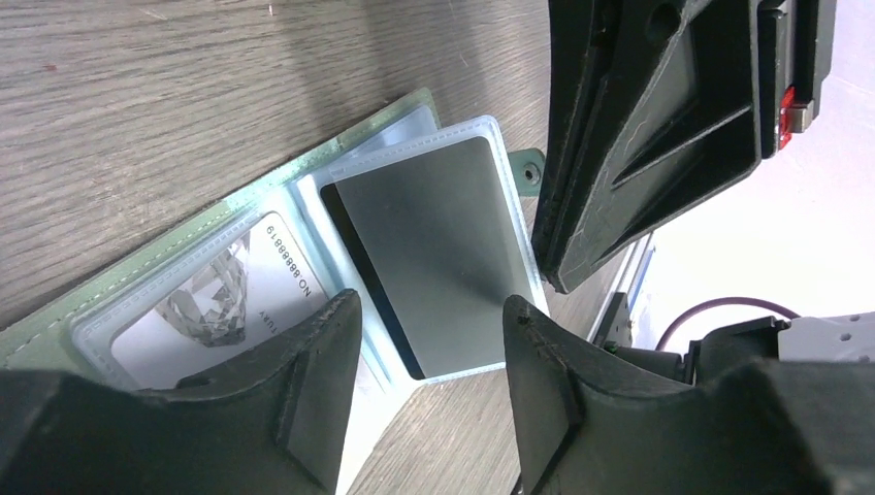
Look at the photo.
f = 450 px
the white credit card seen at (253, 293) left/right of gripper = left
